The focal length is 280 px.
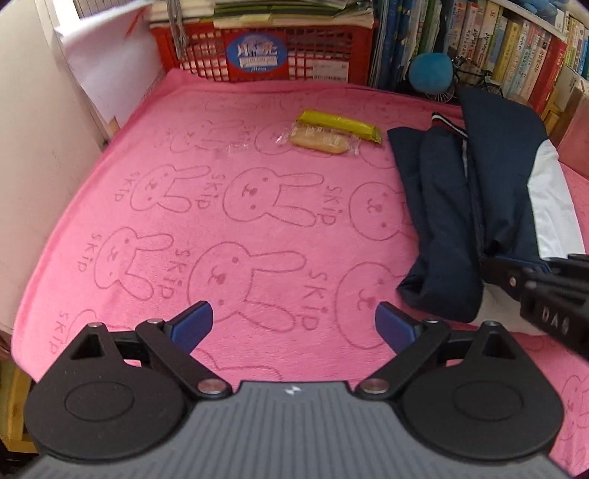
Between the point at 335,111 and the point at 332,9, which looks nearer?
the point at 332,9

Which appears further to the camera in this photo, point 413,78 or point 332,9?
point 413,78

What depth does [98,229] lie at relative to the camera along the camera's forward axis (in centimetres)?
27.3

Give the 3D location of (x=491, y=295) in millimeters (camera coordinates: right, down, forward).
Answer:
(165, 46, 185)

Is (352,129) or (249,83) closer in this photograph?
(352,129)

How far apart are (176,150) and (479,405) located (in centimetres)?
38.7

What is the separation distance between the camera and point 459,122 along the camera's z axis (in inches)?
14.47

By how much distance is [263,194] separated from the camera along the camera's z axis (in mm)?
288

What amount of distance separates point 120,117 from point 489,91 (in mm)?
640

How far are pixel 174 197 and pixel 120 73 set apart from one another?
259 millimetres

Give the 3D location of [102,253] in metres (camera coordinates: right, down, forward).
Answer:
(-0.217, 0.015, 0.256)

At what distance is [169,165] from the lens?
1.052 ft

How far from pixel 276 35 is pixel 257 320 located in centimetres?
40.4

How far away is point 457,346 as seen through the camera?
0.078m

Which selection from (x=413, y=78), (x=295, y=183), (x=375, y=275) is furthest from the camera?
(x=413, y=78)

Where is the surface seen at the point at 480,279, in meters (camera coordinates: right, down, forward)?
(0.149, 0.032, 0.184)

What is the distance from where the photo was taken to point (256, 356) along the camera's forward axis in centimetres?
20.5

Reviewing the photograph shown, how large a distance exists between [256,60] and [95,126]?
0.280 m

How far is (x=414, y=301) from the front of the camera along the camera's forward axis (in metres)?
0.210

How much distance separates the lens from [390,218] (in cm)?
26.9

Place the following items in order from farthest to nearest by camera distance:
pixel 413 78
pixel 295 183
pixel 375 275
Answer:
pixel 413 78 > pixel 295 183 > pixel 375 275

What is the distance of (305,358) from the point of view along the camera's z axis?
203 mm

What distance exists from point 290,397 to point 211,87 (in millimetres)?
490
